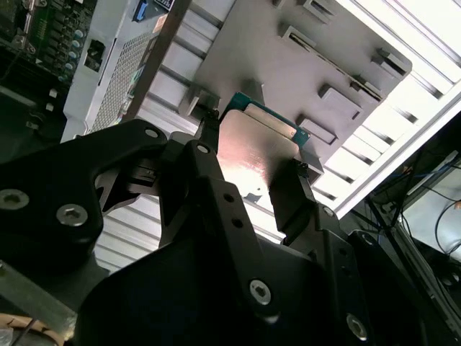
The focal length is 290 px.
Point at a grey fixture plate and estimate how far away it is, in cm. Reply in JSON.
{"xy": [248, 50], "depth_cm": 33.4}
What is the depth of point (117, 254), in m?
0.547
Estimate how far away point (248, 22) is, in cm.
31.8
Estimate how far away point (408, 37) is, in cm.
32.7
